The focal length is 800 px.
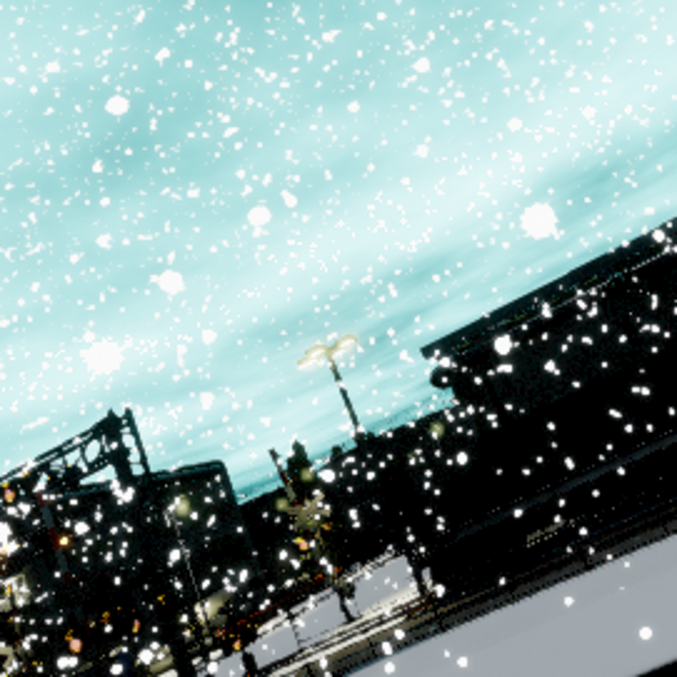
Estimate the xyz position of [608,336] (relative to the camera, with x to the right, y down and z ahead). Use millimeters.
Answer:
(14629, -225, 41382)

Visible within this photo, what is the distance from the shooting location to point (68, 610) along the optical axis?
77.1ft

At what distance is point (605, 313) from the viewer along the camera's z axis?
41401 mm

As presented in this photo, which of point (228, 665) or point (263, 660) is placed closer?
point (263, 660)

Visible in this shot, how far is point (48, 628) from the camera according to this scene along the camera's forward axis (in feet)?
196

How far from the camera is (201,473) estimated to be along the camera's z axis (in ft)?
254

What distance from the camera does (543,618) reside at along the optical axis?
17503mm

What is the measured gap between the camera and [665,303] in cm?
3976

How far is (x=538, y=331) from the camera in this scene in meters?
41.6

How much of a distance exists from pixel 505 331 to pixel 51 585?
1496 inches

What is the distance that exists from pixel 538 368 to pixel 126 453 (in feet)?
81.4

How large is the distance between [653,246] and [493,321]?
31.1 ft

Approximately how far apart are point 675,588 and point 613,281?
2888 cm

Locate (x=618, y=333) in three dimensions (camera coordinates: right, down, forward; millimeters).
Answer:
(15101, -351, 41136)

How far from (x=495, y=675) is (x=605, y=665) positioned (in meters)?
2.88

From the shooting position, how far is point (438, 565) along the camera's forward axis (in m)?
26.8

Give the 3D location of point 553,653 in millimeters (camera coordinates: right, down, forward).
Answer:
(3523, 4920, 13038)

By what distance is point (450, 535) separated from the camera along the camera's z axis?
26.6 m

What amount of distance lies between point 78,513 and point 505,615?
52378 millimetres
